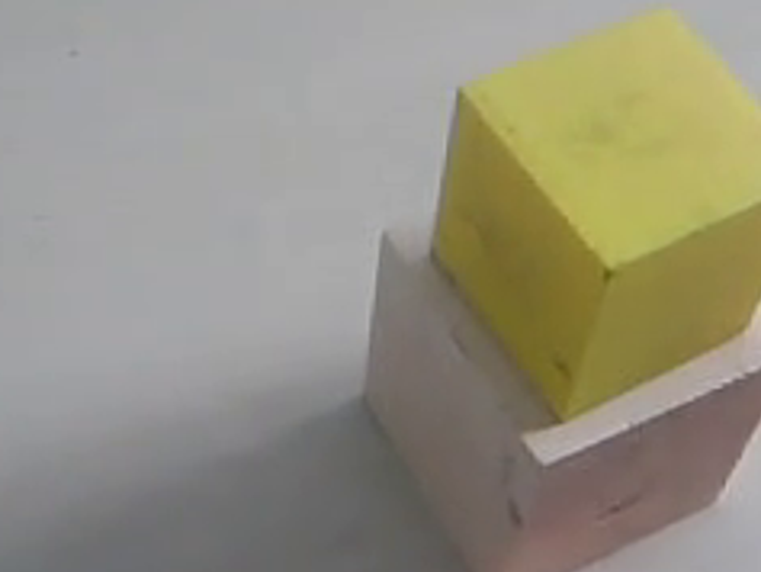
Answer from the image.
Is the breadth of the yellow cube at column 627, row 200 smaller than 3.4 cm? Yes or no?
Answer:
no
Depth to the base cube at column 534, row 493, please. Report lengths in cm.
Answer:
38.9 cm
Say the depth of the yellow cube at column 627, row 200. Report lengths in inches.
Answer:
13.4 in
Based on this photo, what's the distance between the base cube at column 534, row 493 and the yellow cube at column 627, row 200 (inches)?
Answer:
3.2 in
